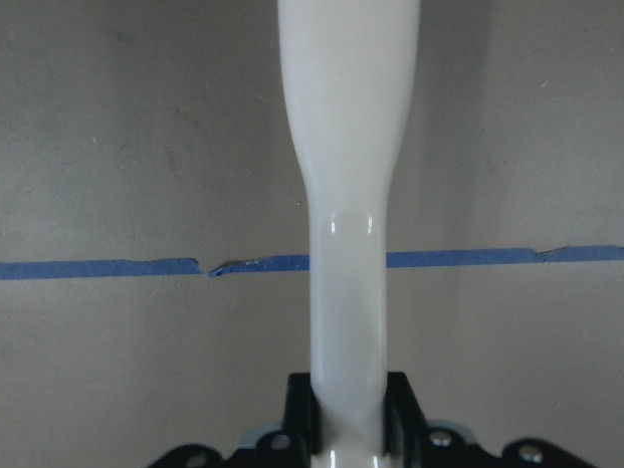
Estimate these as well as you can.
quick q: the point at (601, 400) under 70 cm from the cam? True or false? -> True.
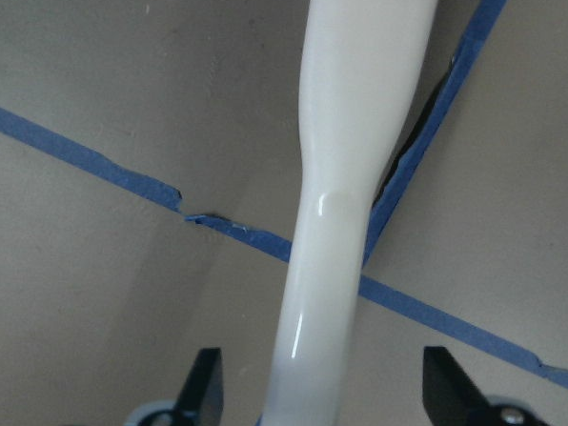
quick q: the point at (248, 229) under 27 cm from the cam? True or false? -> True.
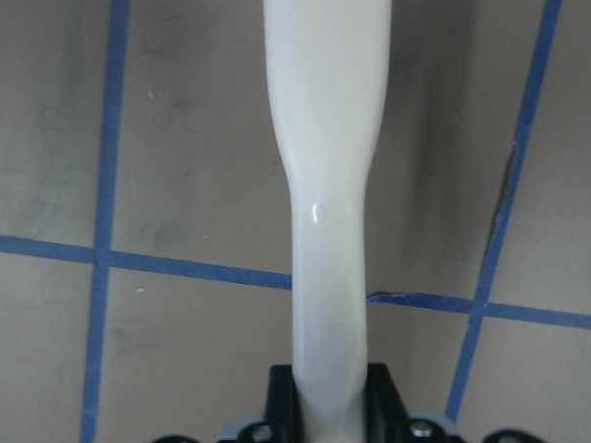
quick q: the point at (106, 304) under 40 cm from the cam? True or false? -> True.
